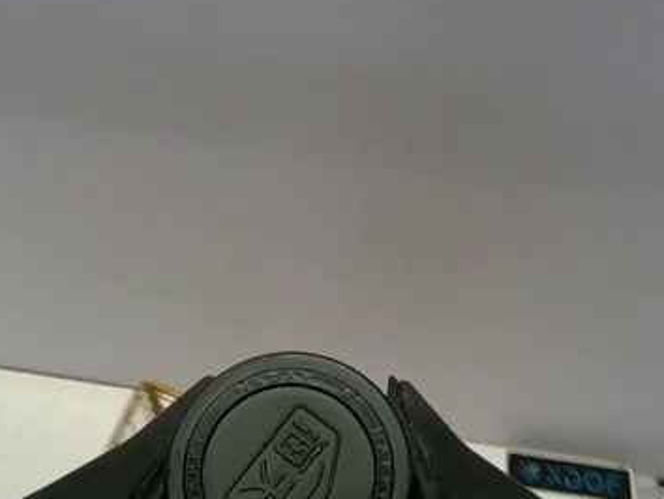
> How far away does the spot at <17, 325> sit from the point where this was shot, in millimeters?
Maybe 631 mm.
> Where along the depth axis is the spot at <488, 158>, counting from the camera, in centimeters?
Close to 43 cm.
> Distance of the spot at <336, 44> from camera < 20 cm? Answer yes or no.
no
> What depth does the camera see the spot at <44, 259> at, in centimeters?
Depth: 56 cm.
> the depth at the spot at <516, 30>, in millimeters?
374 mm, roughly.
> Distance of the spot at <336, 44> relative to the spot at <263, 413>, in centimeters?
Estimated: 32 cm.
